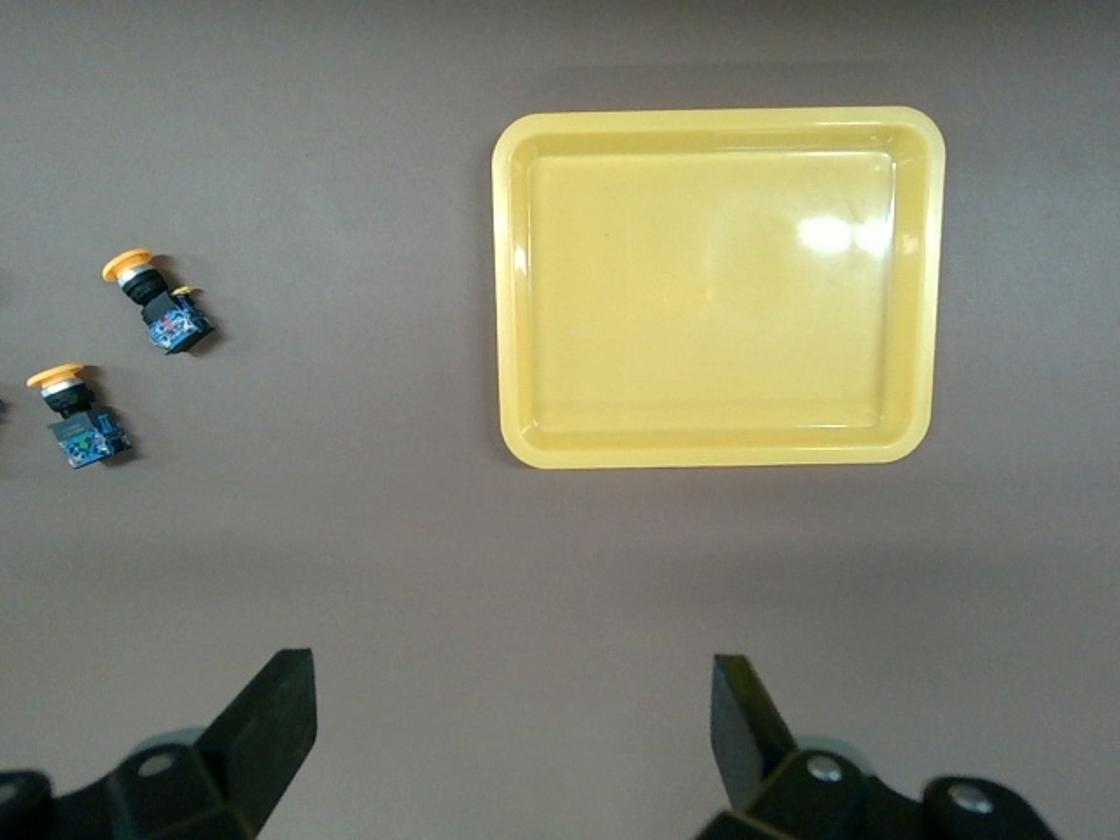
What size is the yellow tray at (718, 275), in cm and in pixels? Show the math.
Physical size ≈ 33.4 cm
Edge pixels: (498, 292), (935, 283)
Size in pixels = sqrt((935 - 498)^2 + (292 - 283)^2) = 437 px
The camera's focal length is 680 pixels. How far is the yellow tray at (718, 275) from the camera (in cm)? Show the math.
Distance = focal length * physical size / size in pixels = 680 * 33.4 / 437 = 52.0 cm
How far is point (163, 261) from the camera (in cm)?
54.0
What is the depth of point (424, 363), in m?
0.55
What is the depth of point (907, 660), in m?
0.58
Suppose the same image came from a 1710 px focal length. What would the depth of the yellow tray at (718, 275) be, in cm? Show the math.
Distance = focal length * physical size / size in pixels = 1710 * 33.4 / 437 = 130.7 cm
